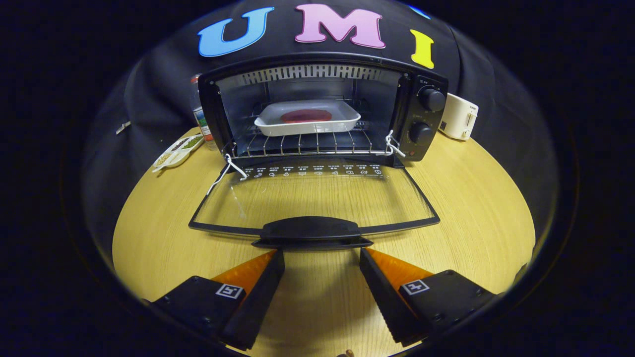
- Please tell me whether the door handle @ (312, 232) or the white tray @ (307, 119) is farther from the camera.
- the white tray
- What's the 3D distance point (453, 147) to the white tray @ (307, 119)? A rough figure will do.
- 41 cm
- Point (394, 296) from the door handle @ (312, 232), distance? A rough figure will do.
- 9 cm
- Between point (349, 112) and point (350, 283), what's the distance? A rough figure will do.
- 26 cm
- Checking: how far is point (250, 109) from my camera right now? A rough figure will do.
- 26 cm
